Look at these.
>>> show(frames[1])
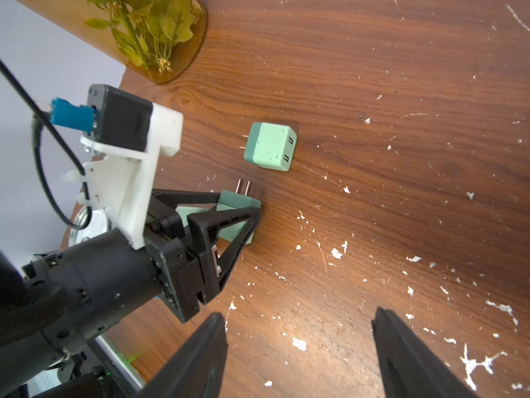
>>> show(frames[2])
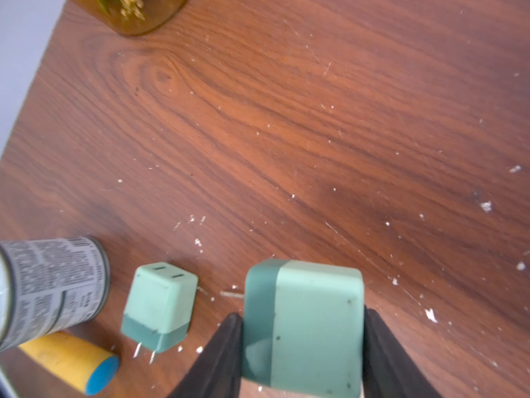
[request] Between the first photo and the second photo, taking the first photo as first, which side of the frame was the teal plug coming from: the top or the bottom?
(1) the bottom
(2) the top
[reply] (2) the top
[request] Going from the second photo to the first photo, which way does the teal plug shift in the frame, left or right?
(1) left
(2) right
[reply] (2) right
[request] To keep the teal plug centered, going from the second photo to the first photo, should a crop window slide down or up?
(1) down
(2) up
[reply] (2) up
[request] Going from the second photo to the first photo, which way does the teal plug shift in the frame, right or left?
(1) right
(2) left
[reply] (1) right
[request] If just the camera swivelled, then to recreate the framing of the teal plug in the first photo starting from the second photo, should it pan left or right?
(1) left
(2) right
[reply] (1) left
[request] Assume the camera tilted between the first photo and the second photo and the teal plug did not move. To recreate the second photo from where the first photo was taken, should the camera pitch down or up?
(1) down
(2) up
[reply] (2) up
